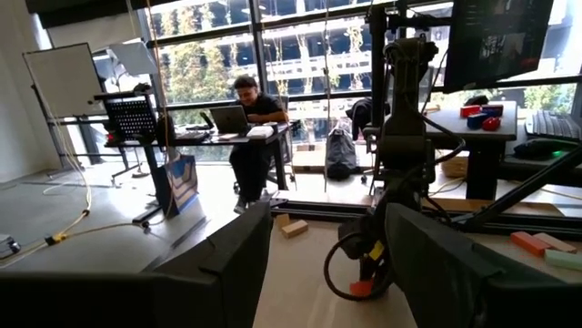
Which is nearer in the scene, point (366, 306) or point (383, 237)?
point (383, 237)

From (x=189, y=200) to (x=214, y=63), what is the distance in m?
1.629

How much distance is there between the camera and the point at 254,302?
0.084 m

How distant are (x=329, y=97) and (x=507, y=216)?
107.39 inches

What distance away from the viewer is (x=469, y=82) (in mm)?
865

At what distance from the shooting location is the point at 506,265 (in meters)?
0.061

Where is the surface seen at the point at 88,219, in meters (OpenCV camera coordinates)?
(-2.138, 0.541, 3.037)

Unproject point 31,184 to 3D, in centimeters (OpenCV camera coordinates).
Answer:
(-388.3, 25.6, 430.5)

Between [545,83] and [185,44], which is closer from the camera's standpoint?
[545,83]

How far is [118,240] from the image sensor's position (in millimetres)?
2554

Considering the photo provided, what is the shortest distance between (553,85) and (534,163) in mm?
2822

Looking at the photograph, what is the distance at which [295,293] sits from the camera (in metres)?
0.526

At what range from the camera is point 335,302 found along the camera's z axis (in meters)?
0.500

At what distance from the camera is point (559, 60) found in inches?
108.41

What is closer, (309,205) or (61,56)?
(309,205)

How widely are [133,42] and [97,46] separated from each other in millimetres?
840

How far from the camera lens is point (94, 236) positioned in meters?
2.667

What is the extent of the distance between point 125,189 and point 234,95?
1.844 meters

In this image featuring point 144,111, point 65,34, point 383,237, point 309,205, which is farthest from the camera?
point 65,34

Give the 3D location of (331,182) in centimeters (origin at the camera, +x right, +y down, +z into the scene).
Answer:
(40.0, 16.5, 314.1)

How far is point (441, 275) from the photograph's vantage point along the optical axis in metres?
0.070

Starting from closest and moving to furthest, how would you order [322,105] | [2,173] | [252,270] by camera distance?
[252,270] → [322,105] → [2,173]

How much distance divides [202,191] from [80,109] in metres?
1.896
